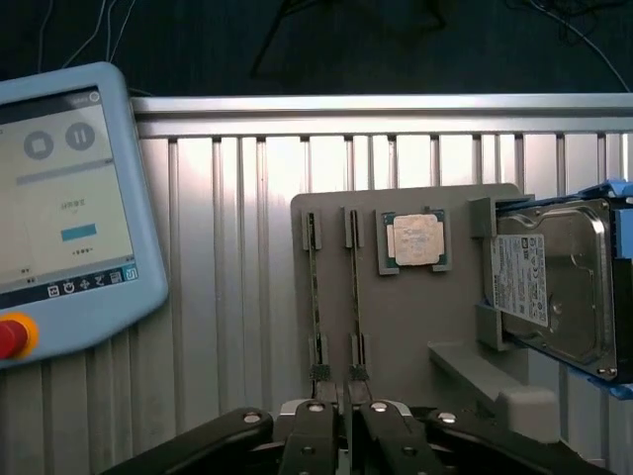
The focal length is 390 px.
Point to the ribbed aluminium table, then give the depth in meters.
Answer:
[228,247], 0.352 meters

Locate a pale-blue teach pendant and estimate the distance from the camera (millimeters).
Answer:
(69, 208), 318 millimeters

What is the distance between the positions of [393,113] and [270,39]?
2.975 feet

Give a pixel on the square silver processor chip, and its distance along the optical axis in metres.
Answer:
(415, 240), 0.336 metres

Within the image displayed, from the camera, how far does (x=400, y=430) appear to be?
0.090m

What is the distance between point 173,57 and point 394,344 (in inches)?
45.32

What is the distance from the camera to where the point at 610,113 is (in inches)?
14.38

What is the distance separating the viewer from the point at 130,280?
31.6cm

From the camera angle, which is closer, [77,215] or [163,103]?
[77,215]

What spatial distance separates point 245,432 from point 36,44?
4.999ft

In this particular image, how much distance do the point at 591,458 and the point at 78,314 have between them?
480mm

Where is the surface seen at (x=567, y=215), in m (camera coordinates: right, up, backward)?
(0.152, 0.016, -0.232)

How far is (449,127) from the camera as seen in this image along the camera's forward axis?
35.9 centimetres

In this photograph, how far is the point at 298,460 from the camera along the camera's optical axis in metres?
0.077

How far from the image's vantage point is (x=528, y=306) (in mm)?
276

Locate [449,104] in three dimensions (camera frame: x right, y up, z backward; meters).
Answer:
(0.124, 0.128, -0.358)

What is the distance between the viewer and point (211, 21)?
1.164 meters

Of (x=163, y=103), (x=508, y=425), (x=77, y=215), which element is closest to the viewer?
(x=508, y=425)

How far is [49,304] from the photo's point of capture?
1.025 feet

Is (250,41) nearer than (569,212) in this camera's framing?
No

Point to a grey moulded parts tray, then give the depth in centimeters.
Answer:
(415, 327), 35.0 centimeters

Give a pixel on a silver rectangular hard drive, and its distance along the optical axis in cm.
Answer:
(549, 286), 25.1 cm
